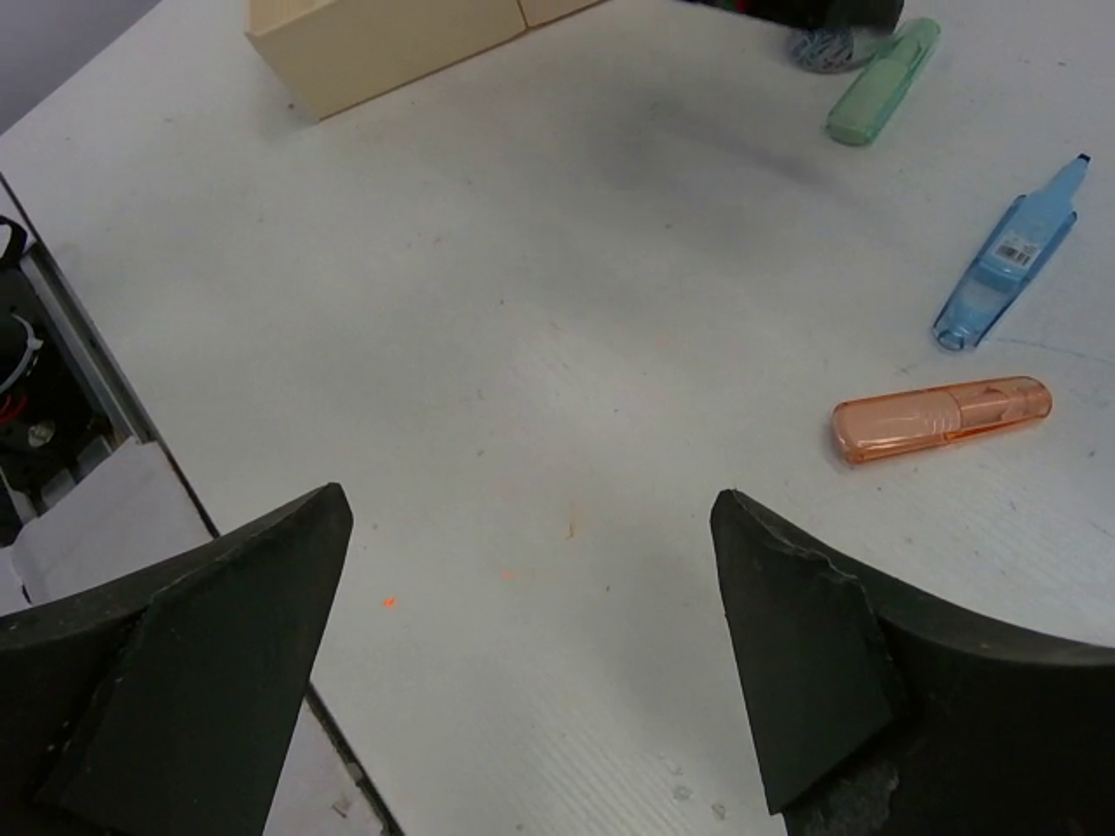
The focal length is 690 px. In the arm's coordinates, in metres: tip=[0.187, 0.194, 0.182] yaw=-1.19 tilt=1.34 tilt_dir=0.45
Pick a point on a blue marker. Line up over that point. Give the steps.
Blue marker: at (1039, 218)
Spot straight below the gripper: (646, 628)
Offset right in the image ≈ 0.188 m
Offset up in the image ≈ 0.168 m
Image right, in the arm's axes = (cos(yaw), sin(yaw)) = (cos(-1.19), sin(-1.19)) = (0.372, -0.928)
Image up, in the arm's axes = (-sin(yaw), cos(yaw)) = (0.928, 0.372)
Move = offset right × image right + offset up × image up = 0.188 × (0.372, -0.928) + 0.168 × (0.928, 0.372) = (0.226, -0.112) m
New position = tip + move = (0.187, 0.194) + (0.226, -0.112) = (0.413, 0.082) m
Distance to move = √(0.226² + (-0.112)²) = 0.252 m
Lined up already (within 0.02 m)? 0.252 ≥ 0.02, so no
